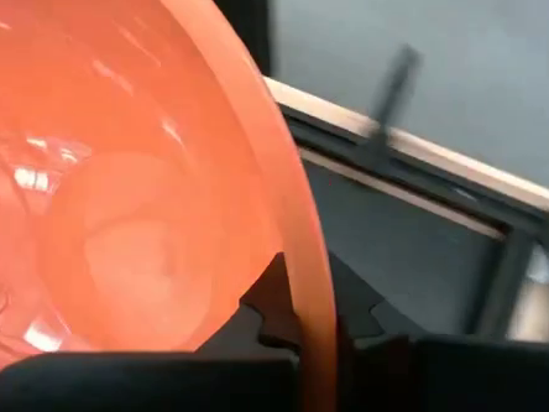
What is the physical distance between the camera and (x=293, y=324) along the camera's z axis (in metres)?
0.068

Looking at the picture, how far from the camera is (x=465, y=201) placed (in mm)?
263

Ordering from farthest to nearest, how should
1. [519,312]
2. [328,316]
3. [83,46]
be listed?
[519,312] → [83,46] → [328,316]

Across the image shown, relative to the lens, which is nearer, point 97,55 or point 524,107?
point 97,55

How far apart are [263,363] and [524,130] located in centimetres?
33.4

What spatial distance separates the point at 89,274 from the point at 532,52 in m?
0.358

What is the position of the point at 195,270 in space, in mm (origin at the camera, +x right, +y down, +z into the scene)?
(-27, 22, 134)

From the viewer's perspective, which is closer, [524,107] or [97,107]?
[97,107]

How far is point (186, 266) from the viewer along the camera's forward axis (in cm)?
13.6

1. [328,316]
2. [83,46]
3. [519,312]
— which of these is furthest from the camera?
[519,312]

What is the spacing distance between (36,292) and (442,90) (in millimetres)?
303

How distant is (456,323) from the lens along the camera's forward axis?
251mm

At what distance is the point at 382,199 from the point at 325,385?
0.220 m

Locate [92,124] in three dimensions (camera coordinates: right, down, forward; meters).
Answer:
(-0.063, -0.028, 0.135)

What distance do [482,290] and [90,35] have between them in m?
0.248

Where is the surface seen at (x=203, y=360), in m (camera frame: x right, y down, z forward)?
(-0.006, 0.014, 0.035)

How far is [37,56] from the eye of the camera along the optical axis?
127 mm

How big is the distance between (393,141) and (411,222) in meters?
0.056

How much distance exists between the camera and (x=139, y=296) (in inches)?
5.45

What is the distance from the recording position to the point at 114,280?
140 millimetres

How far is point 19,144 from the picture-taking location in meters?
0.142

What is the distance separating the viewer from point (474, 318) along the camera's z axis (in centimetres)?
24.7

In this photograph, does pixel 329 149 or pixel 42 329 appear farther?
pixel 329 149
